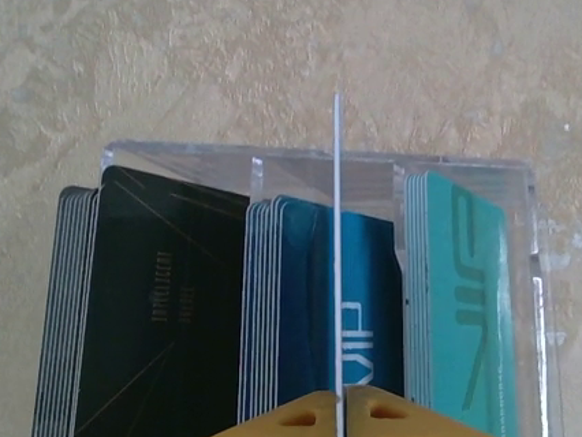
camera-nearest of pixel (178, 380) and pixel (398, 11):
Pixel (178, 380).
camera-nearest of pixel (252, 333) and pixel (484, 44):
Pixel (252, 333).
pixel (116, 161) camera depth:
4.5 inches.
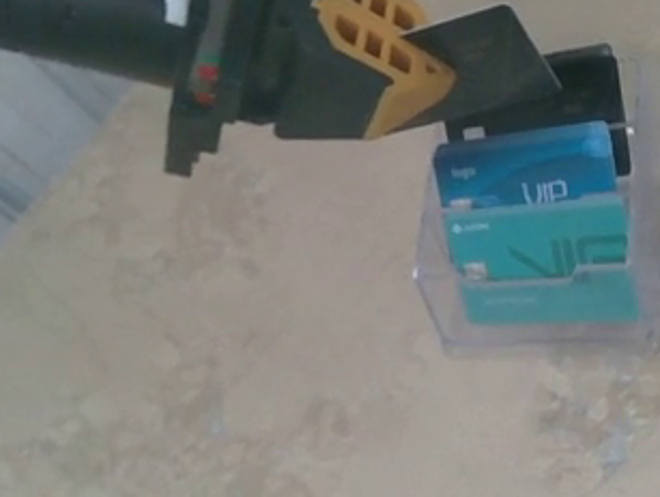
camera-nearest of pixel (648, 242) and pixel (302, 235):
Pixel (648, 242).
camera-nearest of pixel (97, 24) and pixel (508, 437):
Pixel (97, 24).
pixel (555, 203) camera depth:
14.2 inches.
